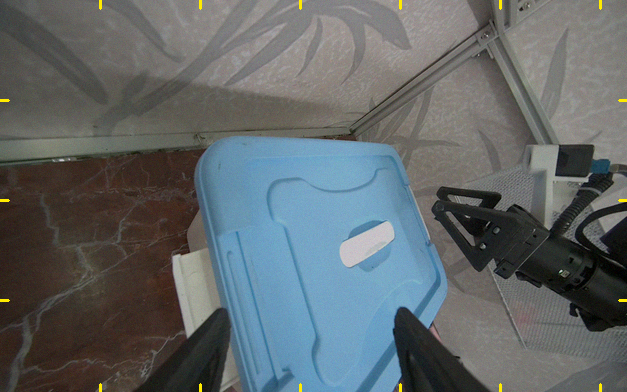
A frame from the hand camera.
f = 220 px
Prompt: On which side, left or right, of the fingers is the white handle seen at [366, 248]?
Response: right

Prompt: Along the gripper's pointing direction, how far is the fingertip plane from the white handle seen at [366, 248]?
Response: about 13.0 centimeters

